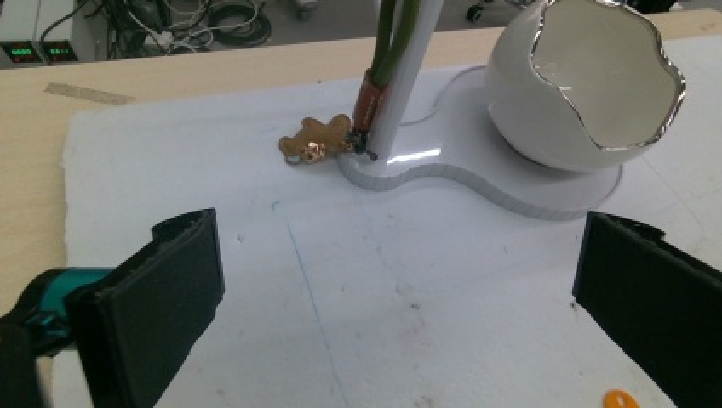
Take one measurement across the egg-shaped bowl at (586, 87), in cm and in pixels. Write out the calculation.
Physical span ≈ 13.9 cm
Edges: (487, 85), (685, 85)
Span in pixels = 685 − 487 = 198 px
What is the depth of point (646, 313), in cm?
7.4
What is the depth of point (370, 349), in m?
0.219
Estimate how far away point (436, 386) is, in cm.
21.4
